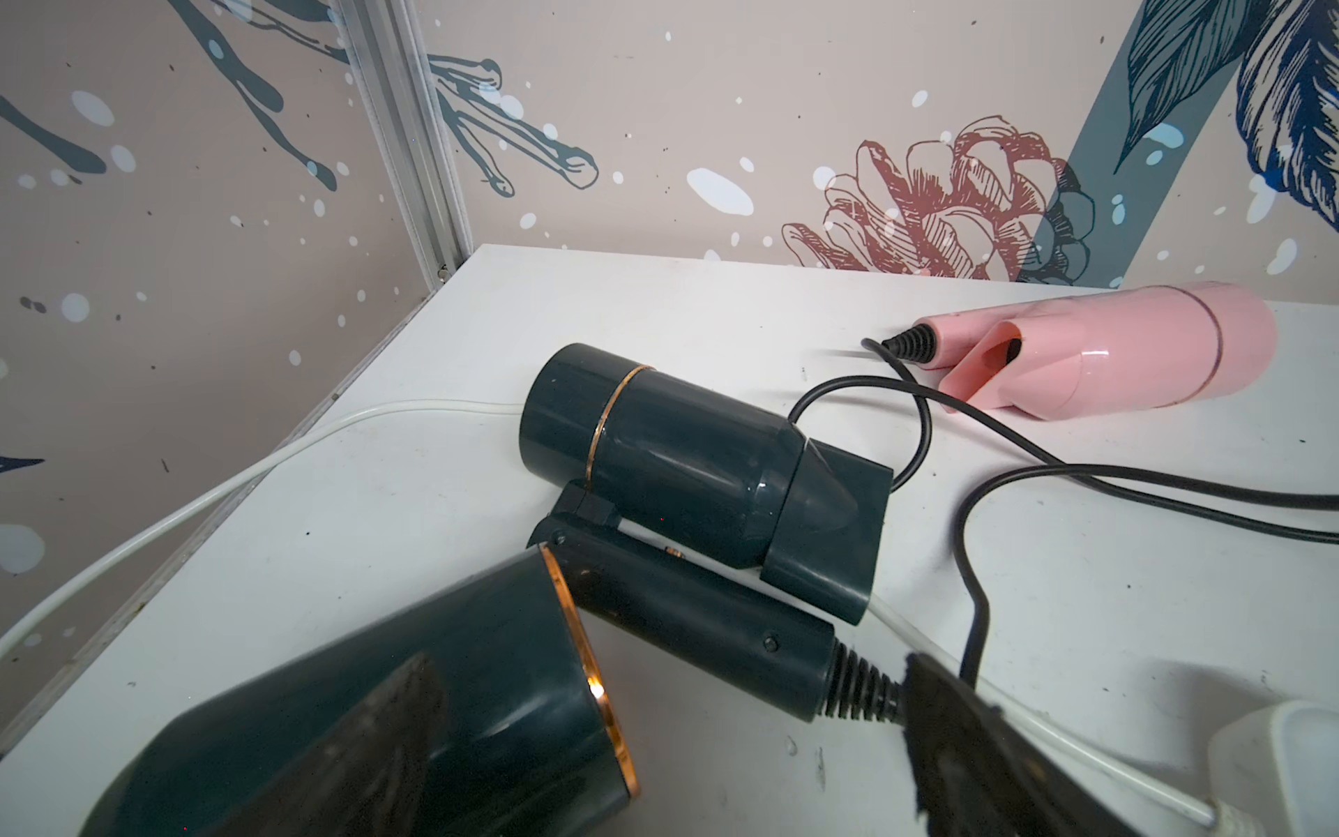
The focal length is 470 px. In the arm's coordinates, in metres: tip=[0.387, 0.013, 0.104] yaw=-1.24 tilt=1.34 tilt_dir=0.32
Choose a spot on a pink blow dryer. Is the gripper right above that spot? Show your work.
Pink blow dryer: pixel (1151, 347)
Spot straight below the gripper: (663, 803)
Offset right in the picture ≈ 0.255 m
Offset up in the picture ≈ 0.165 m
Picture right, in the arm's axes = (cos(yaw), sin(yaw)) = (cos(-1.24), sin(-1.24)) = (0.325, -0.946)
Picture up, in the arm's axes = (-sin(yaw), cos(yaw)) = (0.946, 0.325)
Move = offset right × picture right + offset up × picture up = 0.255 × (0.325, -0.946) + 0.165 × (0.946, 0.325) = (0.239, -0.188) m
Goal = tip + move = (0.387, 0.013) + (0.239, -0.188) = (0.626, -0.175) m
Length of the move = √(0.239² + (-0.188)²) = 0.304 m
Lined up (within 0.02 m)? 0.304 ≥ 0.02, so no
